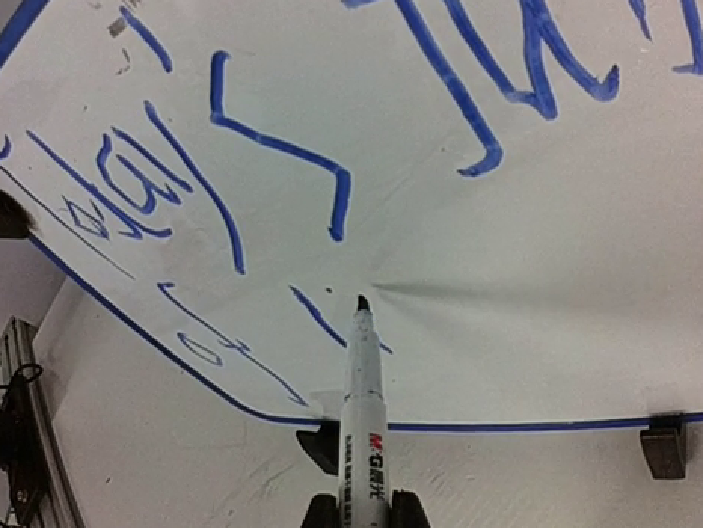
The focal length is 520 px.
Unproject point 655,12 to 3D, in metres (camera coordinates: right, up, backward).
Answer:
(0.047, 0.039, -0.065)

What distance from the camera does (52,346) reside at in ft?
1.840

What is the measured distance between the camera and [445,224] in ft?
0.385

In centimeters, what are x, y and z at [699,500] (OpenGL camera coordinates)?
(13.0, -9.0, -15.2)

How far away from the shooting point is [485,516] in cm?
20.2

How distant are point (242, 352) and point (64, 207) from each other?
0.092 metres

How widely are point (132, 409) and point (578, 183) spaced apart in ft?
1.312

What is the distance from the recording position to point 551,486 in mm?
191

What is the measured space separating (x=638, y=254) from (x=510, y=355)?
0.192ft

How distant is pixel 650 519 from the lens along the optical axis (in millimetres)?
160

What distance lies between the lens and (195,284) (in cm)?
17.7

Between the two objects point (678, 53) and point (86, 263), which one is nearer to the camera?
point (678, 53)

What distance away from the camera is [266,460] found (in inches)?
11.36

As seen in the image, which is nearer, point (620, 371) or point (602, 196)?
point (602, 196)

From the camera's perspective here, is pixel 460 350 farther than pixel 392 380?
No

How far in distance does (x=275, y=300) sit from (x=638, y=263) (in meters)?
0.110

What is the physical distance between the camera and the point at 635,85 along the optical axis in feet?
0.251

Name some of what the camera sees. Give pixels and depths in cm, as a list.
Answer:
- slim white marker pen (367, 432): 10.8 cm
